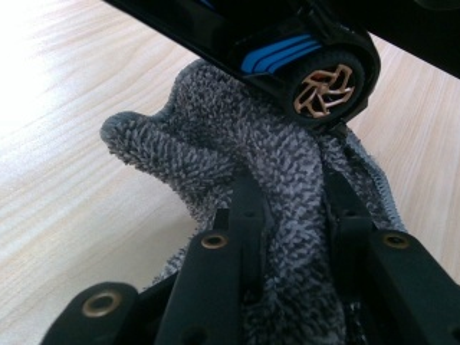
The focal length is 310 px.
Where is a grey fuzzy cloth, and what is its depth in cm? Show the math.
Location: (220, 132)
Endpoints: (182, 71), (355, 315)
Size in the image = sqrt((355 - 182)^2 + (315 - 71)^2) = 299 px
Real size: about 8.8 cm
Depth = focal length * real size / size in the image = 310 * 8.8 / 299 = 9.1 cm
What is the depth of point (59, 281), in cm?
13.6
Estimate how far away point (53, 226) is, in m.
0.150
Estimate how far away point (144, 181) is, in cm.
17.6
